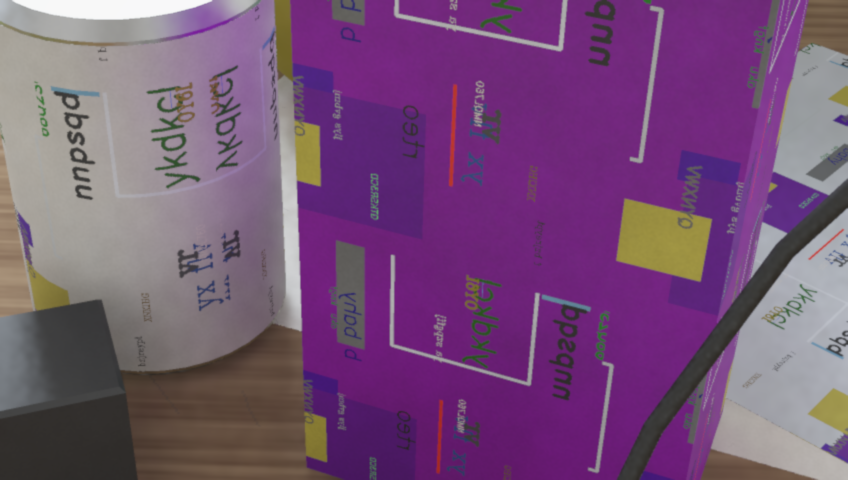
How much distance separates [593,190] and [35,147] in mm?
148

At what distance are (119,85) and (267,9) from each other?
44 mm

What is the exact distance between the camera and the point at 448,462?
331 mm

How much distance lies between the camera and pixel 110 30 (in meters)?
0.316

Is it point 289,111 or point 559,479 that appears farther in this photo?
point 289,111

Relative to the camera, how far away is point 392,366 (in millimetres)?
320

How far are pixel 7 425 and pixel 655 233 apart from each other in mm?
156

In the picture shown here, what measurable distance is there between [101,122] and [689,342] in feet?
0.489

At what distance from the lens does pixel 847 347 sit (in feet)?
1.306

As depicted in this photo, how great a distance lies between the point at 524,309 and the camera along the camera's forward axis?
295 mm

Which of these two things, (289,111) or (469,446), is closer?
(469,446)

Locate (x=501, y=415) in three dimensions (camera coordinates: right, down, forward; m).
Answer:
(0.018, 0.041, 0.315)

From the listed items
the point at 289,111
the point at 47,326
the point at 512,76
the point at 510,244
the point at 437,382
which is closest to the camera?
the point at 512,76

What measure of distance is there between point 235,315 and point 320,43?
12.0 centimetres

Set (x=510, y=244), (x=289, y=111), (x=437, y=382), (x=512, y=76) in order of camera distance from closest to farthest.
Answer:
1. (x=512, y=76)
2. (x=510, y=244)
3. (x=437, y=382)
4. (x=289, y=111)

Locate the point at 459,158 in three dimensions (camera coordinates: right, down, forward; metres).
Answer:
(0.007, -0.017, 0.280)

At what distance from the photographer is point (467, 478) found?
1.087ft

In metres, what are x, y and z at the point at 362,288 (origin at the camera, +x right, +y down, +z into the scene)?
(-0.014, 0.011, 0.310)

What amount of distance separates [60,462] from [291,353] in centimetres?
8.3

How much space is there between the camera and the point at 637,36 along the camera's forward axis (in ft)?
0.819

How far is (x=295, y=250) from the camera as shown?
1.412 feet

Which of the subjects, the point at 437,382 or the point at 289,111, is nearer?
the point at 437,382

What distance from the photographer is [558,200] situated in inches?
10.88
